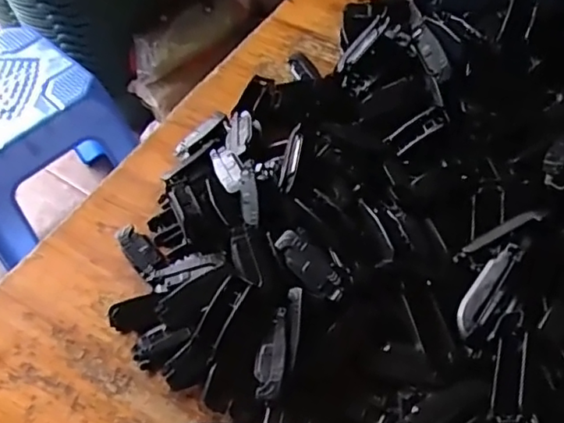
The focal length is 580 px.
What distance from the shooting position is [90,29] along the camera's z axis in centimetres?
125.2

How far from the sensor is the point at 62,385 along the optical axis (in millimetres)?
336

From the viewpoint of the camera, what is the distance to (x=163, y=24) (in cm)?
123.4

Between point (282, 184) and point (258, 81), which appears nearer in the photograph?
point (282, 184)

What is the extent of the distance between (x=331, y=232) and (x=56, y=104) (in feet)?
2.459

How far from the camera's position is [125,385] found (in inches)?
13.12

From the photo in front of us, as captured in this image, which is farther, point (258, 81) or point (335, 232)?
point (258, 81)

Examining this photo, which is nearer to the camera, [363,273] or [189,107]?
[363,273]

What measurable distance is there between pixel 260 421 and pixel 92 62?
116.3 centimetres

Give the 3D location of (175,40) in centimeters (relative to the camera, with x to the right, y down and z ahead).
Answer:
(-22.3, -36.1, 123.6)

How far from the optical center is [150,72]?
1250 mm

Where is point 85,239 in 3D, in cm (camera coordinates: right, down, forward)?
(-13.1, 1.9, 39.3)

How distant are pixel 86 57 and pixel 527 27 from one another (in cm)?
111.8

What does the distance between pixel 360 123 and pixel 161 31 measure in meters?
0.937

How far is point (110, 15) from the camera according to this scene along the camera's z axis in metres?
1.285

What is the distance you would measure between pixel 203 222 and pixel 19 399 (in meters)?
0.143

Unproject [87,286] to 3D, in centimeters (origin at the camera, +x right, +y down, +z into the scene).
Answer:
(-12.3, 4.7, 37.3)

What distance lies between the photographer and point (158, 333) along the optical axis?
1.095 ft

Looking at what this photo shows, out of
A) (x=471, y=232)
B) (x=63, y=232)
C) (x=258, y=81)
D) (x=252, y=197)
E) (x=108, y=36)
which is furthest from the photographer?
(x=108, y=36)

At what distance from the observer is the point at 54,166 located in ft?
4.070

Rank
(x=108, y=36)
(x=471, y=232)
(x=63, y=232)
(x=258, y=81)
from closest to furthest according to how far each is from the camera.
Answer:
1. (x=471, y=232)
2. (x=63, y=232)
3. (x=258, y=81)
4. (x=108, y=36)

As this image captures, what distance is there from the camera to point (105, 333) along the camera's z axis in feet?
1.153

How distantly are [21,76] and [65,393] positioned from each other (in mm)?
793
